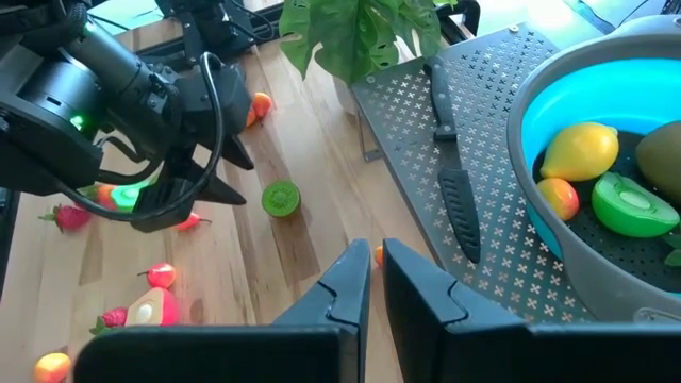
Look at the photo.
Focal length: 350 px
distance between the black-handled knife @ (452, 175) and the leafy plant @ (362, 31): 16.2cm
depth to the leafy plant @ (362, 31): 32.6cm
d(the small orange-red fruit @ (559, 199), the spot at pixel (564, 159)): 3.3cm
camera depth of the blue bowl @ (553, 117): 25.9cm
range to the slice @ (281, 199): 42.6cm
